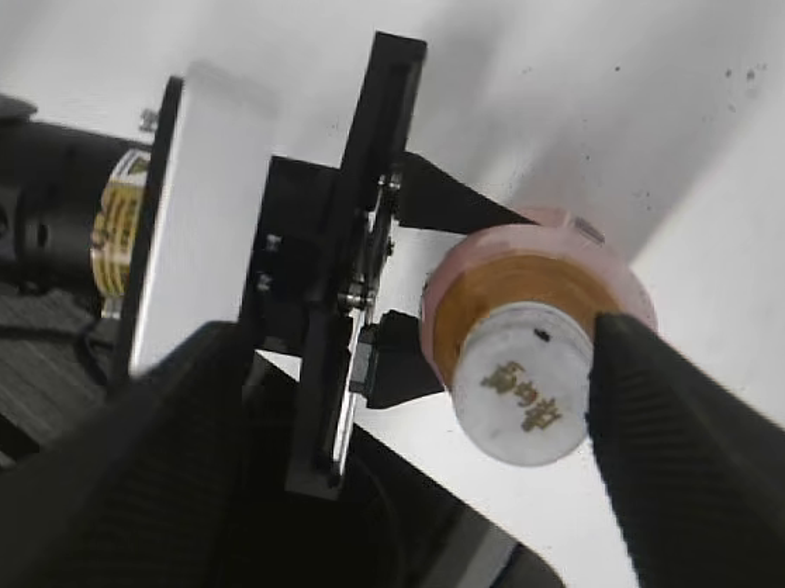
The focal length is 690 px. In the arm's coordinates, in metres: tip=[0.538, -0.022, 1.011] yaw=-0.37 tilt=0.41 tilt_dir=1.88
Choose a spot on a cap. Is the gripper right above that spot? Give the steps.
Cap: at (524, 390)
Where the gripper would land: (468, 307)
Offset right in the picture ≈ 0.017 m
Offset up in the picture ≈ -0.007 m
Picture right, in the arm's axes = (cos(yaw), sin(yaw)) = (cos(-0.37), sin(-0.37)) = (0.932, -0.362)
Picture up, in the arm's axes = (-sin(yaw), cos(yaw)) = (0.362, 0.932)
Move = offset right * picture right + offset up * picture up = 0.017 * (0.932, -0.362) + (-0.007) * (0.362, 0.932) = (0.013, -0.013) m
New position = tip + move = (0.538, -0.022) + (0.013, -0.013) = (0.551, -0.035) m
Distance to move = sqrt(0.013^2 + (-0.013)^2) = 0.018 m
Lined up (within 0.02 m)? 0.018 < 0.02, so yes
